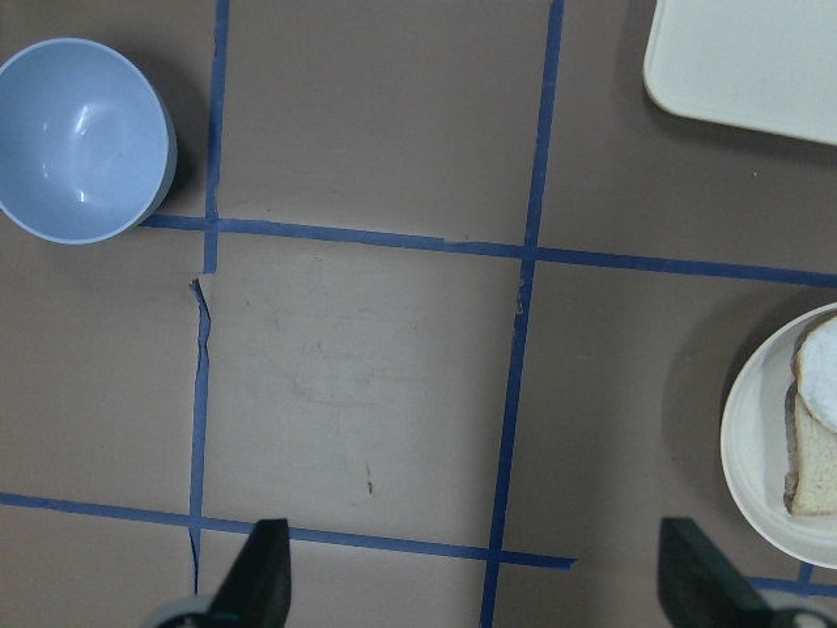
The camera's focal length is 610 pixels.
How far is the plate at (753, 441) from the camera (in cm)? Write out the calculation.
Actual size: about 15.9 cm
Edge pixels: (778, 330), (778, 547)
Apparent size = 547 - 330 = 217 px
Depth = focal length * actual size / apparent size = 610 * 15.9 / 217 = 44.7 cm
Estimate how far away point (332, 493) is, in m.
0.482
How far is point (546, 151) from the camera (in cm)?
44.4
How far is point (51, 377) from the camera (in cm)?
48.2
